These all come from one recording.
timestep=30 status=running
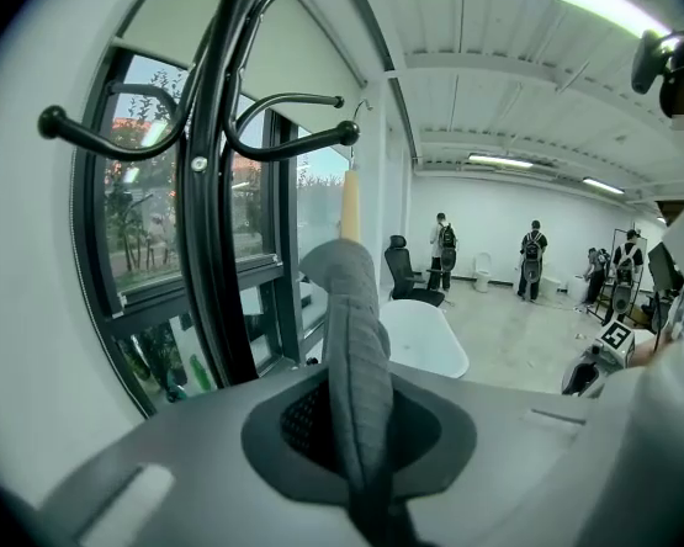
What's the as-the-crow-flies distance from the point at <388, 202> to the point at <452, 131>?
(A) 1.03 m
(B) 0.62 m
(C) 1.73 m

C

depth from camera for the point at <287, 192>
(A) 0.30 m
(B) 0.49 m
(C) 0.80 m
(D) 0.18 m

C

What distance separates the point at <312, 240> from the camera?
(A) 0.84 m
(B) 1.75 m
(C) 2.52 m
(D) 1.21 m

D

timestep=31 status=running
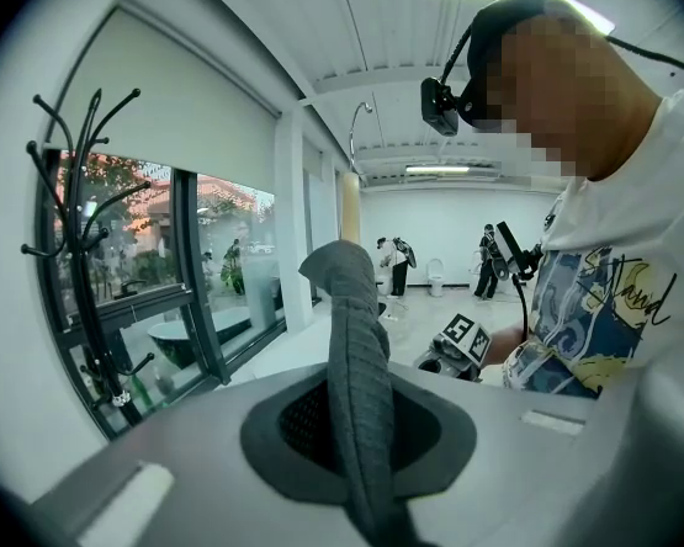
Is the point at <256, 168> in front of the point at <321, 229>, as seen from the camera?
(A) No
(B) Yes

B

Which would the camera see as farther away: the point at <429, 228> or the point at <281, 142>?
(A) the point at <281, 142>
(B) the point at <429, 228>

B

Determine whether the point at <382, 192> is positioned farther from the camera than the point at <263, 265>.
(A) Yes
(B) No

A

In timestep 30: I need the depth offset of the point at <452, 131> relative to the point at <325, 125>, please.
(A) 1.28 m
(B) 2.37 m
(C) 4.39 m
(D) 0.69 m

A

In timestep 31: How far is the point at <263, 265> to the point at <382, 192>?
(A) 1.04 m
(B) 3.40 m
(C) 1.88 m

B

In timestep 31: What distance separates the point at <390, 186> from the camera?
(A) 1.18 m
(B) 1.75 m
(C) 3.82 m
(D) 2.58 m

C

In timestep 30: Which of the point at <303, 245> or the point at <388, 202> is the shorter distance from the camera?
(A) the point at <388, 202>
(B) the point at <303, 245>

B

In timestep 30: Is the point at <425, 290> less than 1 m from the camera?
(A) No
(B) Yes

A

